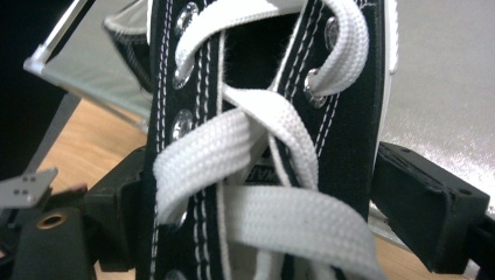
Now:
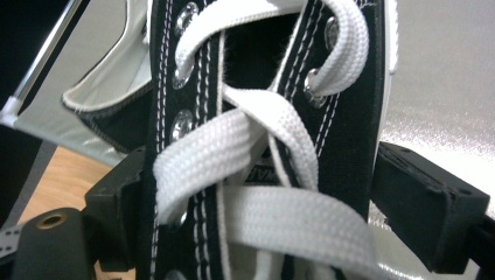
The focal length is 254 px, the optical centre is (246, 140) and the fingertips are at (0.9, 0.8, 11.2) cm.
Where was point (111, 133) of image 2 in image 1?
[145, 65]
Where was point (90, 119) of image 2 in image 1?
[129, 44]
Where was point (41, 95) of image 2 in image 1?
[69, 47]
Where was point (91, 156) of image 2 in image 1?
[115, 104]
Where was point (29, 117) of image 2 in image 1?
[57, 65]
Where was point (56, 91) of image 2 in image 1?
[85, 42]
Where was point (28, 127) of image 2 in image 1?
[55, 75]
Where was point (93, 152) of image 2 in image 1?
[118, 99]
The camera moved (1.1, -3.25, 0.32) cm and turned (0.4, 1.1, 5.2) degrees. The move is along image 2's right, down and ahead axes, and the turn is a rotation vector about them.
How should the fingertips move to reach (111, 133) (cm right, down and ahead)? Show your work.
Match in image 1: (145, 65)
Lens distortion: small
Without the rotation = (145, 65) rotated by (-0.4, -1.1, -5.2) degrees = (133, 76)
Parallax in y = 76 - 133 = -57 px
Pixels from centre = 76 - 140 = -64 px
Depth = (focal length × move down - pixels from centre × move ahead) / parallax = (254 × (-3.25) - (-64) × 0.32) / (-57) = (-825.5 - (-20.48)) / (-57) = -805.02 / (-57) = 14.1 cm
Right of the camera = (x - centre x) × depth / focal length = (111 - 246) × 14.1 / 254 = -7.5 cm
Down from the camera = (y - centre y) × depth / focal length = (133 - 140) × 14.1 / 254 = -0.4 cm
From the fingertips = (right, down, depth) - fingertips = (-7.5, -0.4, 14.1) - (0.9, 0.8, 11.2) = (-8.4, -1.2, 2.9) cm
Between the fingers? no
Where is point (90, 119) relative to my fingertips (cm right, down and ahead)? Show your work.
Match in image 1: (129, 44)
Lens distortion: small
Without the rotation = (129, 44) rotated by (-0.4, -1.1, -5.2) degrees = (115, 56)
Parallax in y = 56 - 119 = -63 px
Pixels from centre = 56 - 140 = -84 px
Depth = (focal length × move down - pixels from centre × move ahead) / parallax = (254 × (-3.25) - (-84) × 0.32) / (-63) = (-825.5 - (-26.88)) / (-63) = -798.62 / (-63) = 12.7 cm
Right of the camera = (x - centre x) × depth / focal length = (90 - 246) × 12.7 / 254 = -7.8 cm
Down from the camera = (y - centre y) × depth / focal length = (119 - 140) × 12.7 / 254 = -1.1 cm
From the fingertips = (right, down, depth) - fingertips = (-7.8, -1.1, 12.7) - (0.9, 0.8, 11.2) = (-8.7, -1.9, 1.5) cm
Between the fingers? no
